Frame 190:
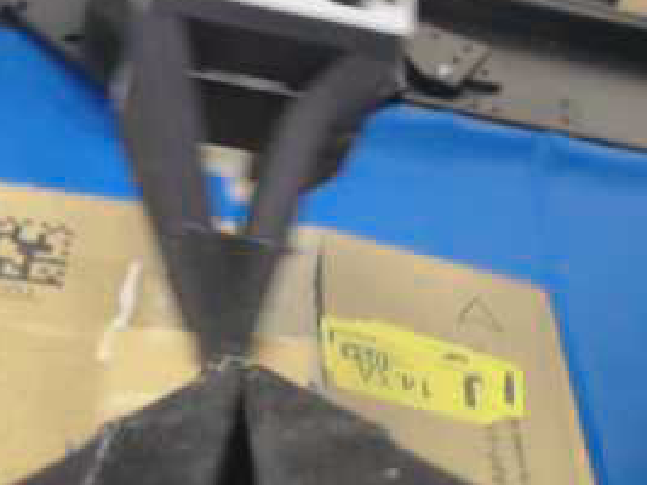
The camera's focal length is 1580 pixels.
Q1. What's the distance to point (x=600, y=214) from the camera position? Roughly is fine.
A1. 760 mm from the camera.

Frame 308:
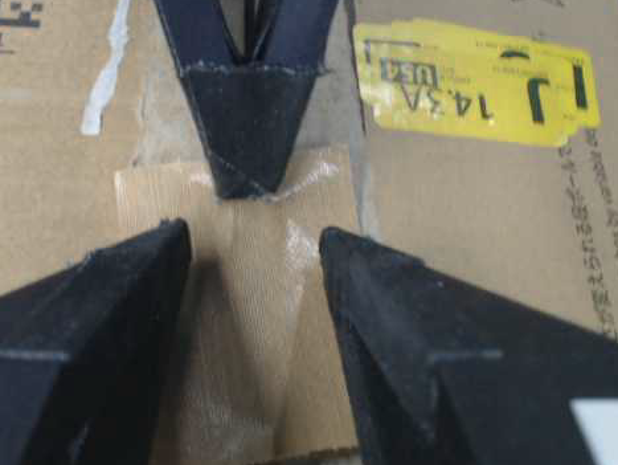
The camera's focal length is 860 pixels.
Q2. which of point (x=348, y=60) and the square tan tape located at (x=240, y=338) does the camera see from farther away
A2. Point (x=348, y=60) is the farther one.

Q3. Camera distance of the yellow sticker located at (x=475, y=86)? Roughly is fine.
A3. Roughly 208 mm from the viewpoint.

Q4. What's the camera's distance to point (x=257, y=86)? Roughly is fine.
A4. Roughly 154 mm.

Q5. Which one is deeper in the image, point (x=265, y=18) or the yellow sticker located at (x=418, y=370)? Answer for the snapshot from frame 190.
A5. the yellow sticker located at (x=418, y=370)

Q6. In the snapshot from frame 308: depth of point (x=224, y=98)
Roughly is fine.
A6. About 155 mm from the camera.

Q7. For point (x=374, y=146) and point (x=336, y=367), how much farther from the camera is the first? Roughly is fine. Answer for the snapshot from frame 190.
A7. Point (x=374, y=146) is 325 mm farther back.

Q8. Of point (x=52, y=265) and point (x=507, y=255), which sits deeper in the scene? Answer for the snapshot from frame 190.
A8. Point (x=507, y=255) is deeper.

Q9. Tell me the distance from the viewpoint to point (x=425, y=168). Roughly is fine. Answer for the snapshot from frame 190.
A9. Approximately 756 mm.

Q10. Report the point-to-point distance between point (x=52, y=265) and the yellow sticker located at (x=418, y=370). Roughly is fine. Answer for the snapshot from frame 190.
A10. Looks like 108 mm.

